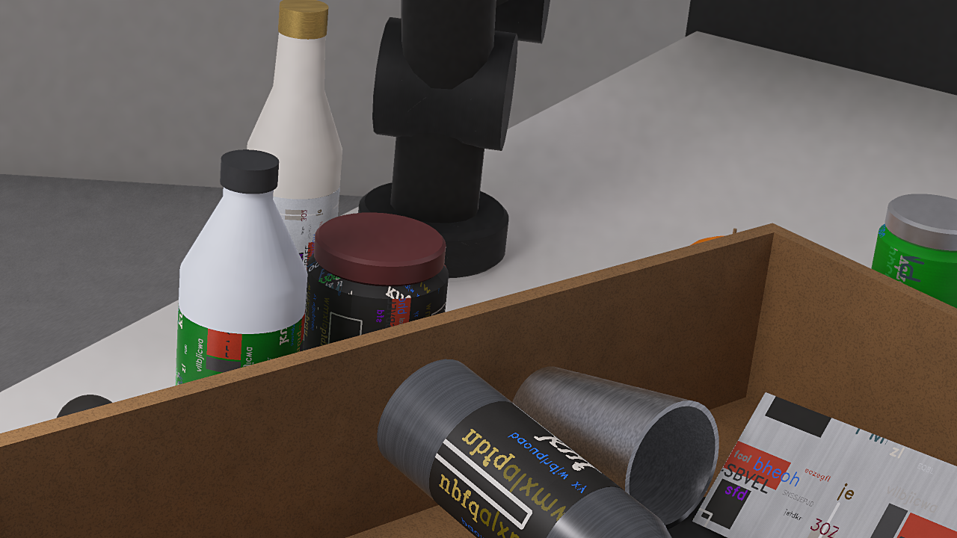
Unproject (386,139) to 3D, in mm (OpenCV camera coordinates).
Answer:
(-167, -236, 3599)

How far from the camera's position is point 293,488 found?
1.04 m

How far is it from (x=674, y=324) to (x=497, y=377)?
145 millimetres

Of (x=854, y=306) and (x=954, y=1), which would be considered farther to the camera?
(x=954, y=1)

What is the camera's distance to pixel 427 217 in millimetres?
1425

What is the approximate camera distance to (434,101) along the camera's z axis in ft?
4.53

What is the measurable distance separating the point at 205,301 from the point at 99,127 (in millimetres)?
2595

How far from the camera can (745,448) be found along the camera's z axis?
41.46 inches

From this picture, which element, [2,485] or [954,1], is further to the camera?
[954,1]

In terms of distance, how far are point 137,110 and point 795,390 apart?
2.45 metres

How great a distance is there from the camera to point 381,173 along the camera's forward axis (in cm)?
362.6

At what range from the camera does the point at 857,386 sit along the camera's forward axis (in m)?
1.22

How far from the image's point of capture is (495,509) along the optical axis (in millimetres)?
896

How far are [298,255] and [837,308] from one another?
1.177ft

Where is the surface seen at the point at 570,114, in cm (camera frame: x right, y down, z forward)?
(8.3, -13.9, 178.2)

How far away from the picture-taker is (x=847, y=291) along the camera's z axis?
120.7 cm

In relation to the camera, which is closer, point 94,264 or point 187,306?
point 187,306
